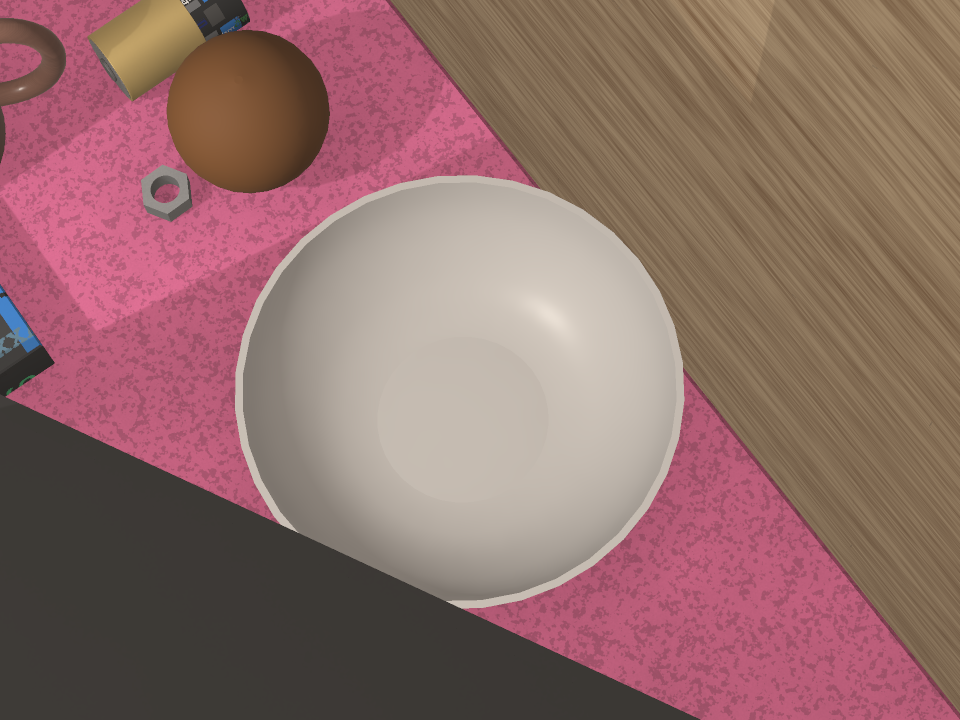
Pixel 941,255 is how far from the camera in inches? Just the number.
Answer:
40.1
The nut seen at 160,180 is how far from the camera in inches? Just the number.
Answer:
38.5
The ball seen at 248,111 is how far from the camera in inches? Just the number.
Answer:
36.4
The bowl seen at 461,388 is how far from the camera in inches? Just the number.
Answer:
37.5
The battery seen at 160,38 is how far from the camera in inches? Just the number.
Answer:
38.2
Pixel 801,167 is how far from the camera in inches? Just the number.
Answer:
43.6
